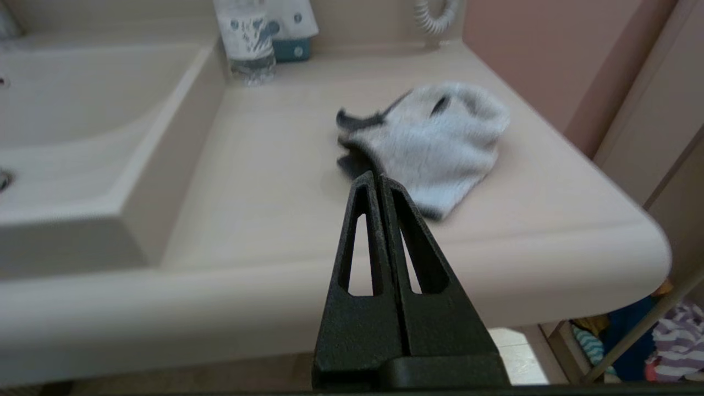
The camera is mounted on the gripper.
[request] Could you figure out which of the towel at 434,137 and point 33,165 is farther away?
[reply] Probably point 33,165.
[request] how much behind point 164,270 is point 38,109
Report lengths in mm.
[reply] About 222mm further away.
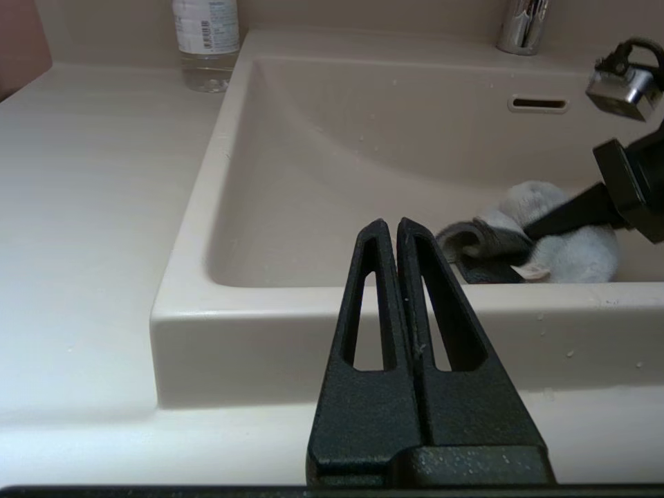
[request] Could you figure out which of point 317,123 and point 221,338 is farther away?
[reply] Probably point 317,123.
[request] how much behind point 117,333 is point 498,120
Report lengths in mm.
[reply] About 240mm further away.
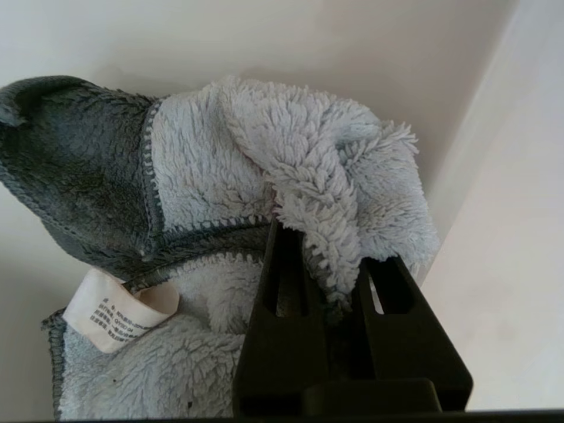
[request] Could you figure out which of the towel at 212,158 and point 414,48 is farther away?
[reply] Probably point 414,48.
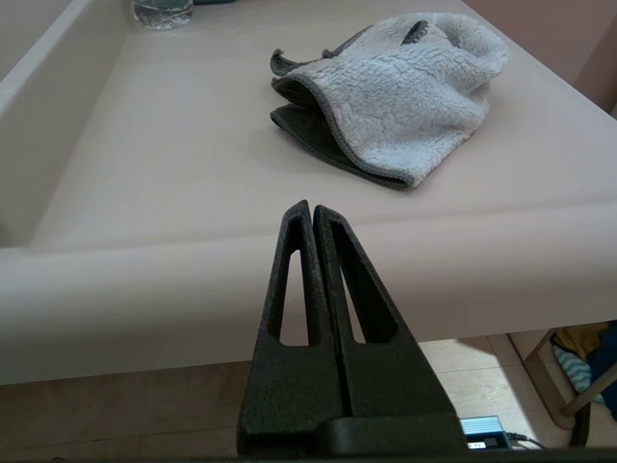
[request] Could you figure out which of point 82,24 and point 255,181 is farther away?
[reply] Probably point 82,24.
